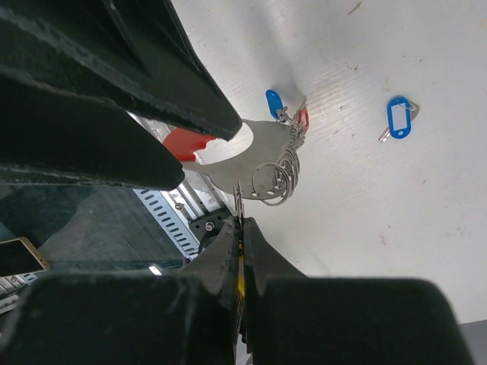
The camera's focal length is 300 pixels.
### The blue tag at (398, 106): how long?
48 millimetres

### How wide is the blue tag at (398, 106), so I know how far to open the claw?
24 millimetres

